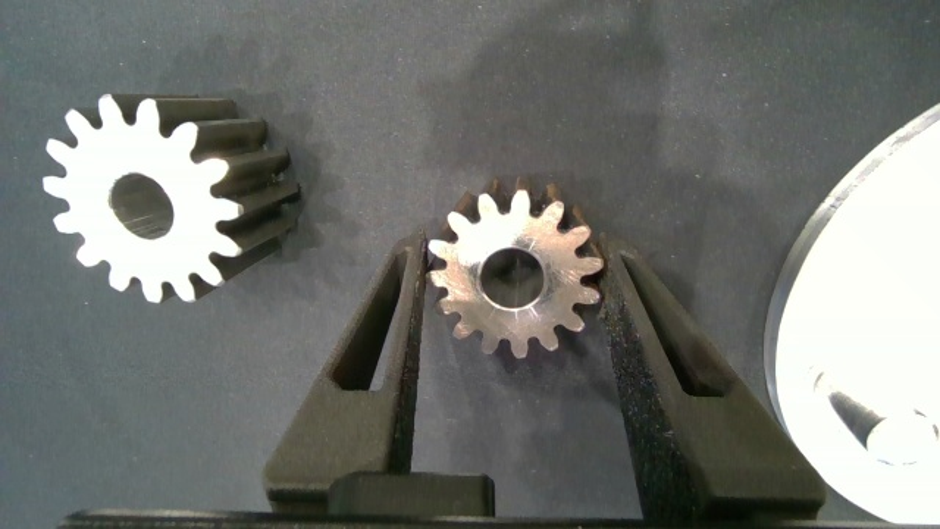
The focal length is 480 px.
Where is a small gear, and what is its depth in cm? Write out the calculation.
Pixel: (171, 188)
Edges: (168, 283), (173, 98)
Apparent span = √((173 − 168)² + (283 − 98)²) = 185 px
True span ≈ 4.5 cm
Distance = focal length × true span ÷ apparent span = 480 × 4.5 ÷ 185 = 11.7 cm
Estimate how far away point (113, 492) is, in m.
0.19
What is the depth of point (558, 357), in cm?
14.7
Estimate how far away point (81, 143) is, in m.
0.11
